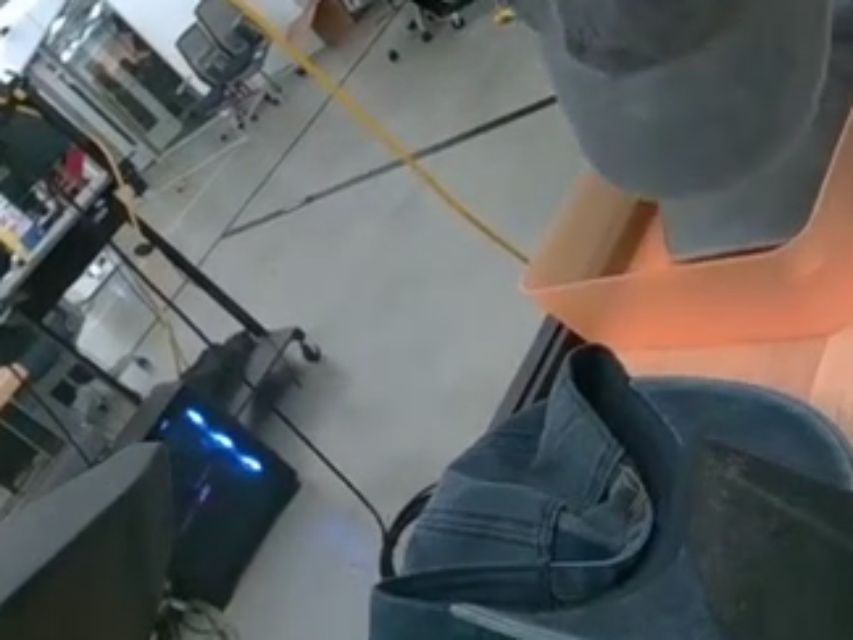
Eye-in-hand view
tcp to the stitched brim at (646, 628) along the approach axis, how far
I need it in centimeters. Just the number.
18.4
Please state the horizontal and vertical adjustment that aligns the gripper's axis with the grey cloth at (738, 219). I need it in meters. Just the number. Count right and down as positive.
[0.202, 0.048]
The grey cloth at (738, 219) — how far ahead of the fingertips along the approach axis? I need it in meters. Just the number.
0.342
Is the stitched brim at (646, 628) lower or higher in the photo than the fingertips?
lower
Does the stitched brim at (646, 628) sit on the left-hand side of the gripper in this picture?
no
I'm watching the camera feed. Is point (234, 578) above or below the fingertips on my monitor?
below
